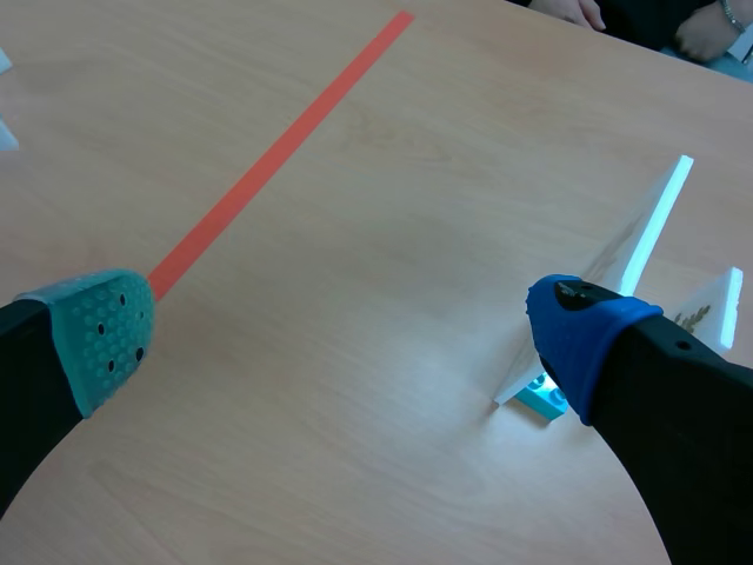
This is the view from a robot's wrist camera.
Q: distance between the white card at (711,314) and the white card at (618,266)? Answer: 3.8 in
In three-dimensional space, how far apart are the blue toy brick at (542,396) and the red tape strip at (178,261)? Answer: 10.7 in
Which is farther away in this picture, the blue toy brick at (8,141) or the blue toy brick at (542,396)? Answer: The blue toy brick at (8,141)
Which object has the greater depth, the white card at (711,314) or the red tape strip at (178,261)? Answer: The red tape strip
